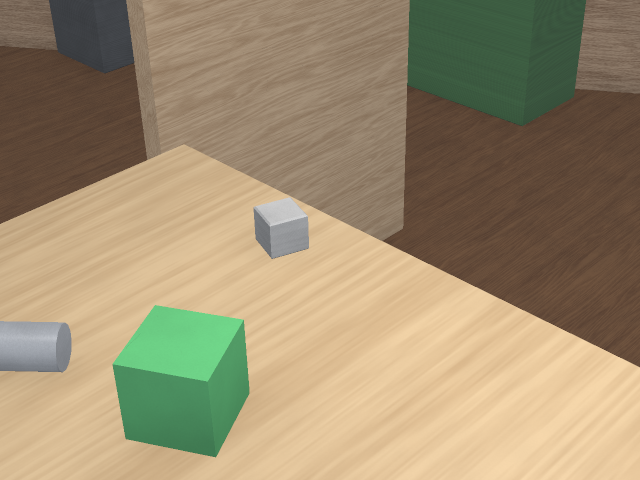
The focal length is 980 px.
Q: As seen in the photo, which lies farther from the camera: the point at x=50, y=63 or the point at x=121, y=244?
A: The point at x=50, y=63
Q: Estimate depth: the block at x=183, y=380. I need it in cm.
A: 45.9cm
Q: I need to know which is nearer the camera, the point at x=142, y=378 or the point at x=264, y=235.
A: The point at x=142, y=378
Q: camera to the point at x=213, y=359 distance pls
I need it in cm.
A: 46.8cm
Q: Who's farther from the camera here, the point at x=163, y=404 or the point at x=198, y=298?
A: The point at x=198, y=298
Q: Now find how far the block at x=183, y=380 is from the point at x=198, y=298. I need it in cm.
A: 13.8cm
Q: How far are the point at x=50, y=63 and the point at x=163, y=404 from each other in cm?
A: 263.1cm
